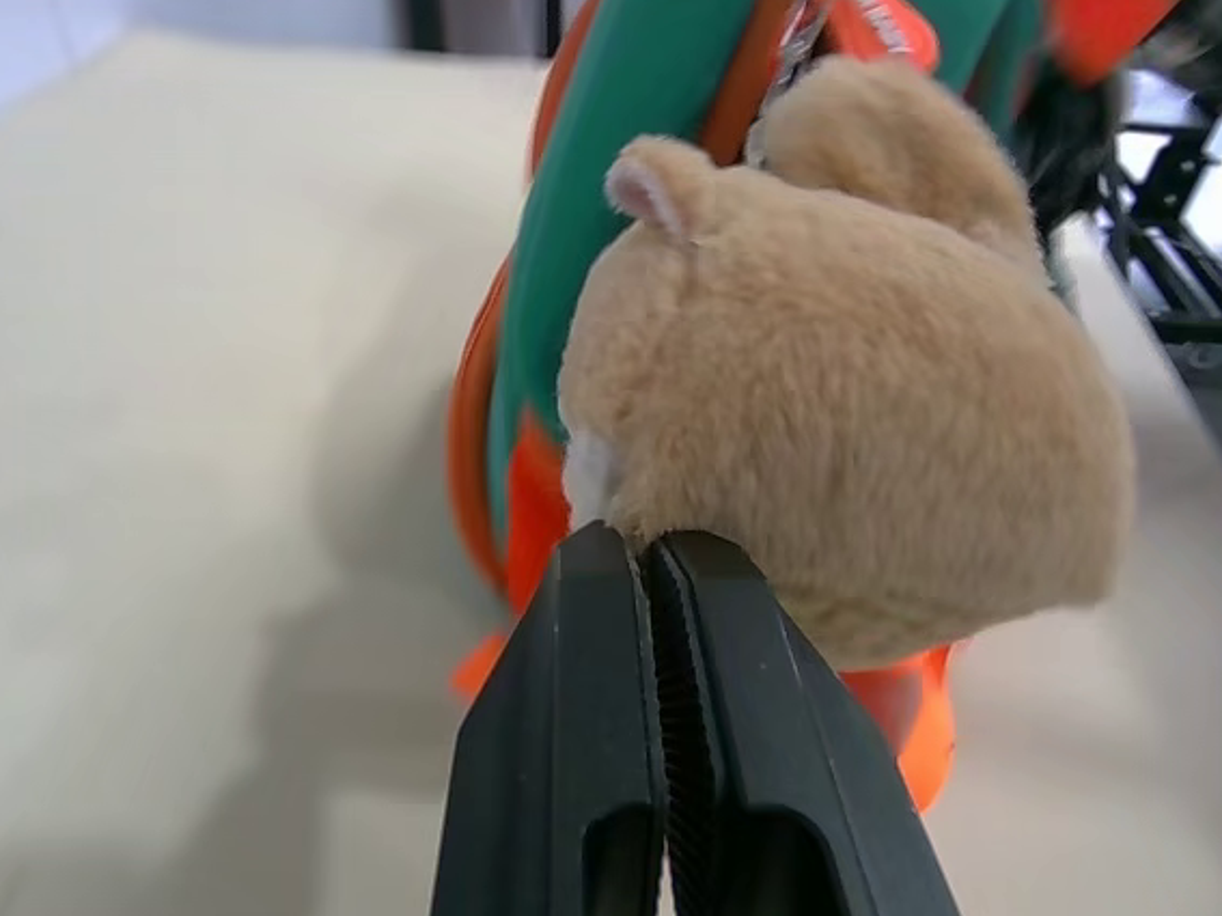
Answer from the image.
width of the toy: 6.5 centimetres
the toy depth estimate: 9.5 centimetres
